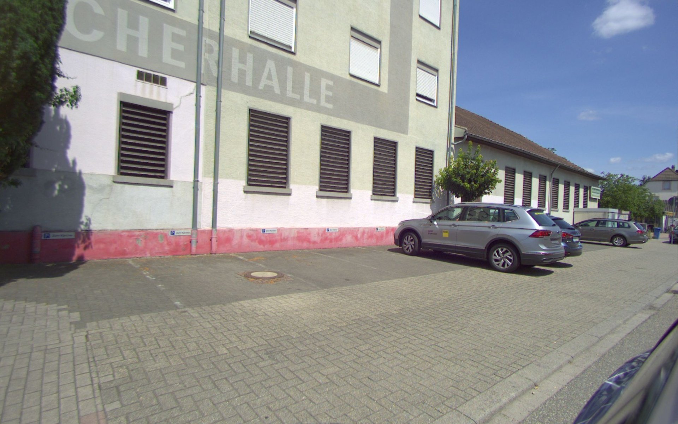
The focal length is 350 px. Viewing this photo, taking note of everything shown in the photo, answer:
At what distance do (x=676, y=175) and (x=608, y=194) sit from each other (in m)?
41.9

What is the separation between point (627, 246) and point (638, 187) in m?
22.4

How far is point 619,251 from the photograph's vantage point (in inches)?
634

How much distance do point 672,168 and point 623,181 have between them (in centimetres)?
4313

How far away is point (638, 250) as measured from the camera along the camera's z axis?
1666cm

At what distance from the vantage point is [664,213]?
40.5m

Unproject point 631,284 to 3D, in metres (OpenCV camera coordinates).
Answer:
(6.85, 1.70, 8.09)

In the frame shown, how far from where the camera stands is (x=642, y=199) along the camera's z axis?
35.0 meters

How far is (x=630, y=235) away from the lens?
19490mm

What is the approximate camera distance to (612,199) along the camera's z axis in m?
37.3

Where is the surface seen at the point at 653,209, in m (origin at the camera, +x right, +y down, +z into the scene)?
(36.82, 0.20, 40.51)

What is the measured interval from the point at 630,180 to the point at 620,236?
30367 mm

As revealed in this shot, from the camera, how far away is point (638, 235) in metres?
18.7

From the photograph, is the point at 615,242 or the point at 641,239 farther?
the point at 615,242

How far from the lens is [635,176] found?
3597cm

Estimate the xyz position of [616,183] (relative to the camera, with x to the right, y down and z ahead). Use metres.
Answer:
(29.62, -2.49, 36.87)

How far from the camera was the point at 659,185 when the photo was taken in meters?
65.4

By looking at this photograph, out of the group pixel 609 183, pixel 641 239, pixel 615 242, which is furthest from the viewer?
pixel 609 183

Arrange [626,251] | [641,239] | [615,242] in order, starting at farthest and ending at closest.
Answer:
[615,242] → [641,239] → [626,251]

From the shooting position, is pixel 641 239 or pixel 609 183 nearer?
pixel 641 239

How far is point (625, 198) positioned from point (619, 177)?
2.30 m

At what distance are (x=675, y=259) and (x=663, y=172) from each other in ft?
235
